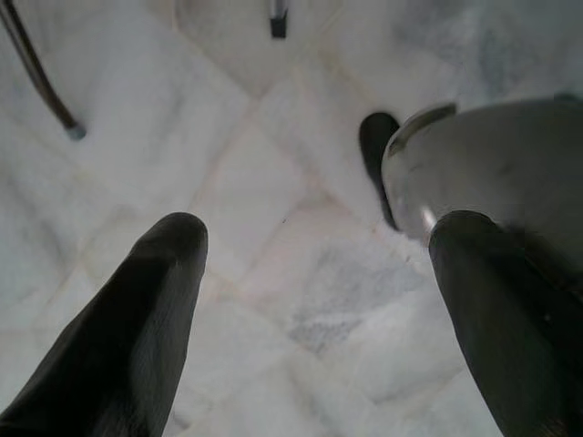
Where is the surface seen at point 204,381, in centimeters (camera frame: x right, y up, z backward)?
(-16.8, -30.5, -68.5)

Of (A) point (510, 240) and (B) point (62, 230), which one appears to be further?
(B) point (62, 230)

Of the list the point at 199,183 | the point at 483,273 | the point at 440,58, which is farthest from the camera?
the point at 199,183

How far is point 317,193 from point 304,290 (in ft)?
0.563

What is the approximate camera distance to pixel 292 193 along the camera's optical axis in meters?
0.588

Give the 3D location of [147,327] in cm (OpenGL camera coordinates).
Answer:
(-2.5, -1.9, -6.2)

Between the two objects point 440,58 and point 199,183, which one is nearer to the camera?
point 440,58

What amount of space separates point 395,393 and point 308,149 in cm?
46.7

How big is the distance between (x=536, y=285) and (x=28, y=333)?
0.875 m

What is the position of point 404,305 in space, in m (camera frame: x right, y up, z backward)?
(0.190, -0.146, -0.619)

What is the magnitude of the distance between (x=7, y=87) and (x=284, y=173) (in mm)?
465

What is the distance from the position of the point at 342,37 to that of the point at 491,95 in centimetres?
23.6

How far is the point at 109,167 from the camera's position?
599 mm

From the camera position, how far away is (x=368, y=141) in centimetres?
54.9

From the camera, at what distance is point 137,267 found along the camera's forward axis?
7.1 centimetres

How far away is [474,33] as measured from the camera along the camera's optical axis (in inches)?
20.16

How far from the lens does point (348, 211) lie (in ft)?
1.929

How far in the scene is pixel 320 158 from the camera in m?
0.571

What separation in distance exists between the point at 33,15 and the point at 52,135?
17.6cm

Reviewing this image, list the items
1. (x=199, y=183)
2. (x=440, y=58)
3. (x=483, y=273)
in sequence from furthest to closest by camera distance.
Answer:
(x=199, y=183), (x=440, y=58), (x=483, y=273)

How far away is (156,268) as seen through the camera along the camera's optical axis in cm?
7.2

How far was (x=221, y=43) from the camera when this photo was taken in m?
0.535

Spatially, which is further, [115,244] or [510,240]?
[115,244]
